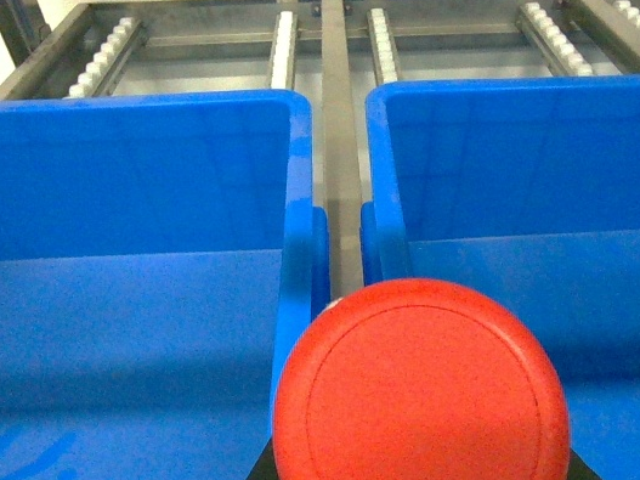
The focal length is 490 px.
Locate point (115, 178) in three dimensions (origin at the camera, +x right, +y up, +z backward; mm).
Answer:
(-161, 48, -405)

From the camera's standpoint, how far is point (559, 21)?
0.907 m

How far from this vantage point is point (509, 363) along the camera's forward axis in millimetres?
62

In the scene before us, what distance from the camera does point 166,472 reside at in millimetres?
336

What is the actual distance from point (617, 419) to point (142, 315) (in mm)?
385

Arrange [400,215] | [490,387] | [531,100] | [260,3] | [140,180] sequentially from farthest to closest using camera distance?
[260,3] > [140,180] > [531,100] > [400,215] > [490,387]

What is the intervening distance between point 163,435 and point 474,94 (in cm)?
33.3

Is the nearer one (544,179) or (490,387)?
(490,387)

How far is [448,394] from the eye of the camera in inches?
2.41

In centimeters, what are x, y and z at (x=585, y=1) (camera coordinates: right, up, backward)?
(47.2, 42.4, -86.2)

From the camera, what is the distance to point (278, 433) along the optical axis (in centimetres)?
6.2

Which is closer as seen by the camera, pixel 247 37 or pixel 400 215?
pixel 400 215

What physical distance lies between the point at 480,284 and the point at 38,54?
768 mm

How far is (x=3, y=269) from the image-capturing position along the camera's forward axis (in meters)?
0.473

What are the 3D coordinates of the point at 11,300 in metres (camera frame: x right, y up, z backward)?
(-0.270, -0.054, -0.449)

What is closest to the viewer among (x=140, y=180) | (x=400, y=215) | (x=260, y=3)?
(x=400, y=215)

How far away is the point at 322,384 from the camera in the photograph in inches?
2.48

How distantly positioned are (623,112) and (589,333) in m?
0.178

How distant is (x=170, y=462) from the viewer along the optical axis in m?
0.340

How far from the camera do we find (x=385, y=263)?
0.802 feet

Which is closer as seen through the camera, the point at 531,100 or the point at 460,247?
the point at 531,100

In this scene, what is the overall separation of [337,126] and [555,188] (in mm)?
281

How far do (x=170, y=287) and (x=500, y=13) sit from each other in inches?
32.89
